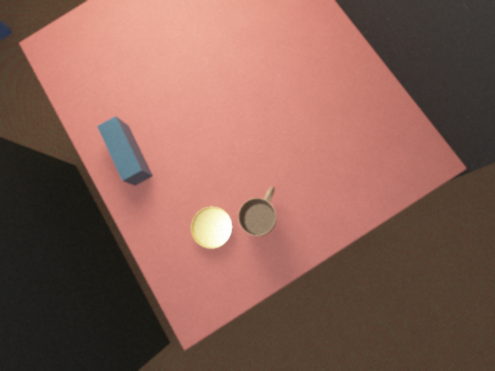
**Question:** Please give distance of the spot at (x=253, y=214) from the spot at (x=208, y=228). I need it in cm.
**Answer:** 10.6

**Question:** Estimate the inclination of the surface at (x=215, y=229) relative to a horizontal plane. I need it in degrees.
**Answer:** 0

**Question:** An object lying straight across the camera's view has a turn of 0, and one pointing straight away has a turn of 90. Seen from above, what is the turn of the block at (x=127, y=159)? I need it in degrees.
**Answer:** 62

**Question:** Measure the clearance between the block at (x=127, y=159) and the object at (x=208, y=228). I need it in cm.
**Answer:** 14.6

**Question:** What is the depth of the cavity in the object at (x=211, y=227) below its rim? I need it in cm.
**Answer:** 1.6

